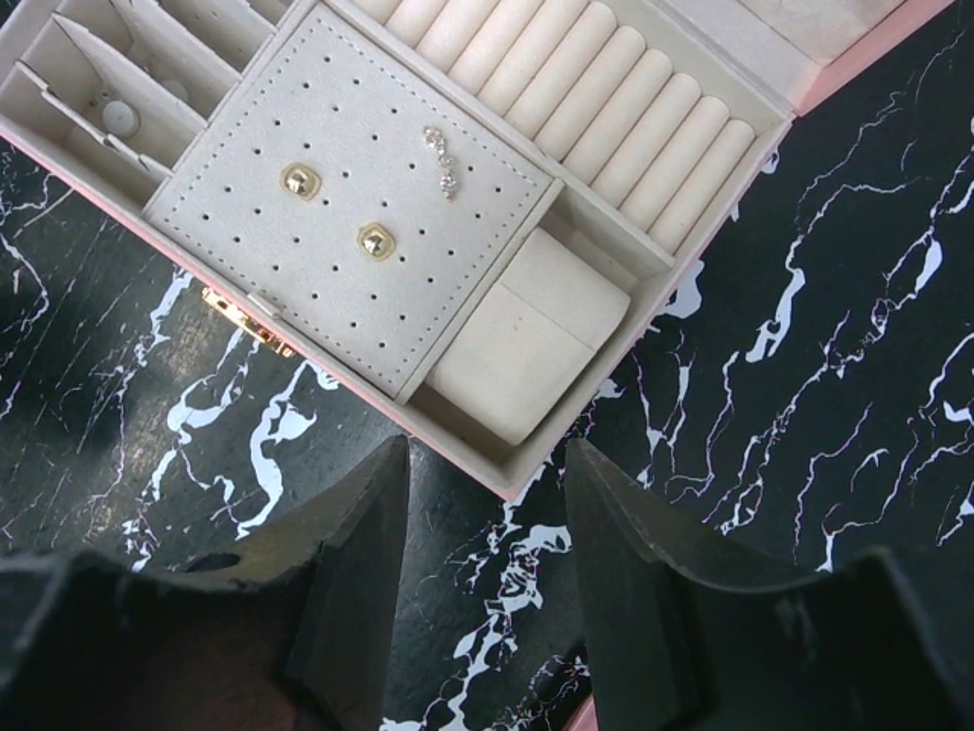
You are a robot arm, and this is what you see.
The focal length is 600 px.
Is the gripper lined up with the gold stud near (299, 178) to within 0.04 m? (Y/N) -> N
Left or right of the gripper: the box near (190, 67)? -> left
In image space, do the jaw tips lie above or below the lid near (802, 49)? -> below
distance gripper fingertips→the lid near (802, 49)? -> 0.182 m
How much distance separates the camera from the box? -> 0.217 m
